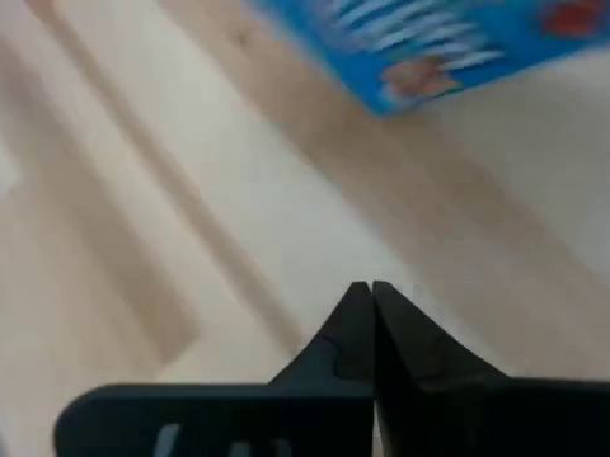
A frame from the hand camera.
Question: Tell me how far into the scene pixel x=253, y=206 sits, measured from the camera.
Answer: 12.7 cm

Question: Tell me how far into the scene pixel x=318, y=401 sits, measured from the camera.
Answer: 3.3 cm

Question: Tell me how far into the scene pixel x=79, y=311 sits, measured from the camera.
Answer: 13.2 cm

